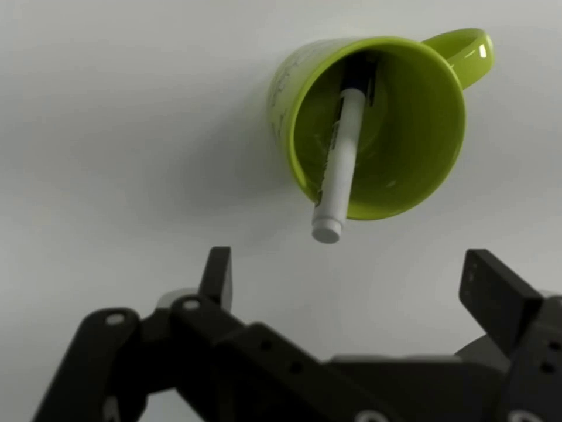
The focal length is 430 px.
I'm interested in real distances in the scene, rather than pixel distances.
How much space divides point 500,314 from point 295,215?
188mm

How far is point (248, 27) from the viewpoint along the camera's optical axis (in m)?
0.260

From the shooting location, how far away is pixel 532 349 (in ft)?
0.303

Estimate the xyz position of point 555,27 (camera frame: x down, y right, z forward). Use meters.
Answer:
(-0.120, 0.180, 0.288)

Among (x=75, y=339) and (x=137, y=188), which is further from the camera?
(x=137, y=188)

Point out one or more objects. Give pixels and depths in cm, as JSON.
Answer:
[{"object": "lime-green mug", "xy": [418, 135], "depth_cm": 23.0}, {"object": "white marker", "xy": [341, 159], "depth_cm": 20.5}]

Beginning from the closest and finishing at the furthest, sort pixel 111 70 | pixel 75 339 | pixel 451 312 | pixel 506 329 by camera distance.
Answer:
1. pixel 75 339
2. pixel 506 329
3. pixel 111 70
4. pixel 451 312

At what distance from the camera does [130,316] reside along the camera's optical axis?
10.8cm

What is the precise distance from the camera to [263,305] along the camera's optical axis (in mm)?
337

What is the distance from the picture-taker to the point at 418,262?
34.2 centimetres

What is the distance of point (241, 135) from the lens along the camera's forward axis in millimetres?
284

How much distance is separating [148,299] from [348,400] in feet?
0.892

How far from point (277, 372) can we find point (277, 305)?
10.19 inches

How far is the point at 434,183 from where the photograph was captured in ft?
0.688

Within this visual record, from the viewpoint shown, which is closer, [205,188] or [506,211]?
[205,188]

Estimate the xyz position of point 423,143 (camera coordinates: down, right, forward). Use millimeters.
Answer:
(-35, 73, 224)

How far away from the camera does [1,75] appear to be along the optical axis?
0.250 m

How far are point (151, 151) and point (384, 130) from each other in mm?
150
